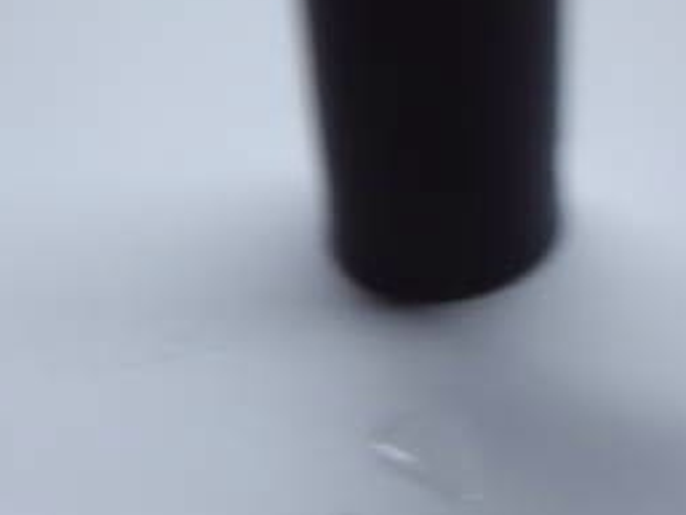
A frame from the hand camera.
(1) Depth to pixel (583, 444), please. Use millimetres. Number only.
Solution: 265
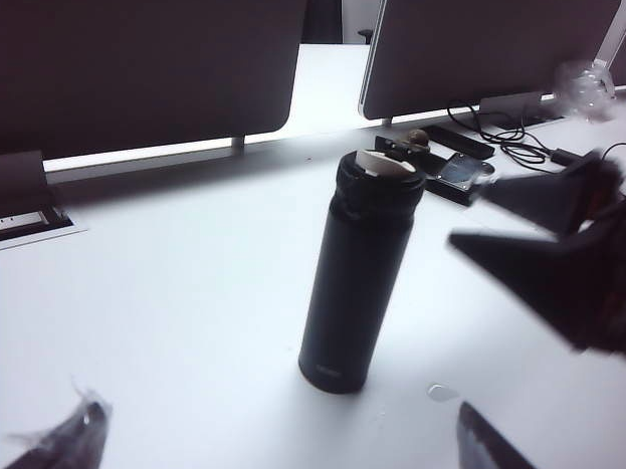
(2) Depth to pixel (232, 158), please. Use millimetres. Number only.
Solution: 767
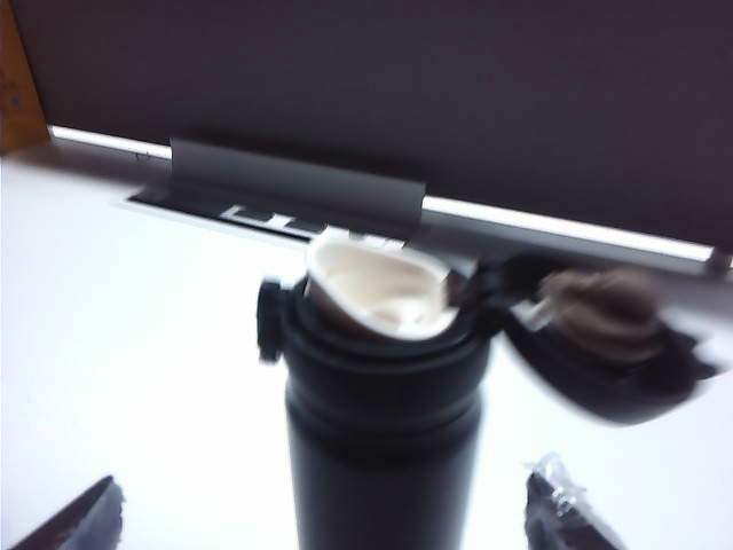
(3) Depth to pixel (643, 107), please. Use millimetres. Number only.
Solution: 489
